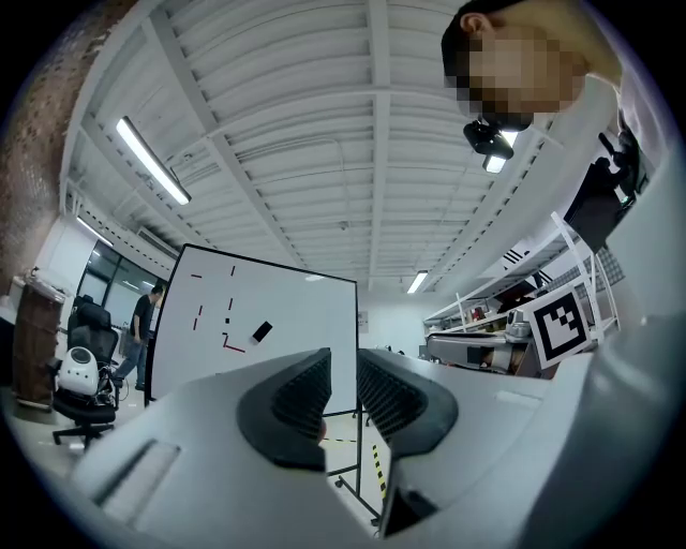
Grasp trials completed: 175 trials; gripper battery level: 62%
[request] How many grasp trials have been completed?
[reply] A total of 175 grasp trials have been completed.
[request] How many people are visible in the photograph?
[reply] There are two people visible in the photograph.
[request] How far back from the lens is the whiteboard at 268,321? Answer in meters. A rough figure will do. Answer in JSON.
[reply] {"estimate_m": 0.8}
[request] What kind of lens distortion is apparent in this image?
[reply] Strong fisheye distortion
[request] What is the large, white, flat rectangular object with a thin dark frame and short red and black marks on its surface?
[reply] A whiteboard
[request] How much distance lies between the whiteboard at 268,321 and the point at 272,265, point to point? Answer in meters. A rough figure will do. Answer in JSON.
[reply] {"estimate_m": 0.3}
